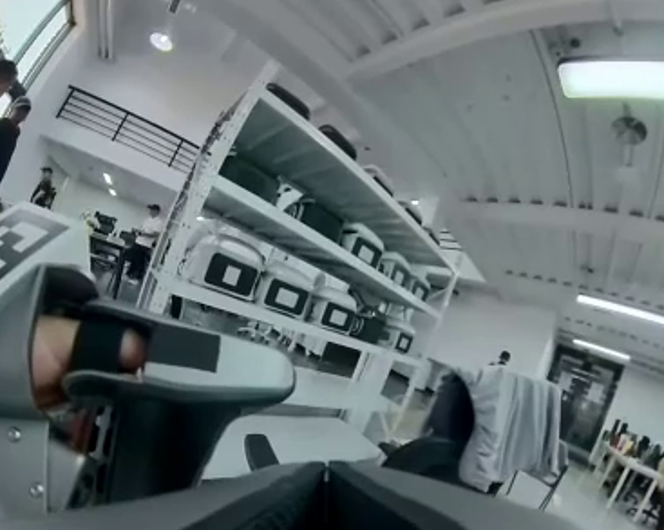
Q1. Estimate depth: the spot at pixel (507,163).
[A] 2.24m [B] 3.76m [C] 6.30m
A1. [A]

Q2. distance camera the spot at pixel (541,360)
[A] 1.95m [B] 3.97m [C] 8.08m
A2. [B]

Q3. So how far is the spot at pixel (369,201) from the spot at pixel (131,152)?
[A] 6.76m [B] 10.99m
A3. [A]

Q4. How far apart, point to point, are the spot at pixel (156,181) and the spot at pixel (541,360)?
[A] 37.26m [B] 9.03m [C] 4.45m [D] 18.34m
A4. [B]

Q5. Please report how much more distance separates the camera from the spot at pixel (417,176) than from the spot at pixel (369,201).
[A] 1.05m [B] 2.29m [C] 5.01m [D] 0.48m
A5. [A]

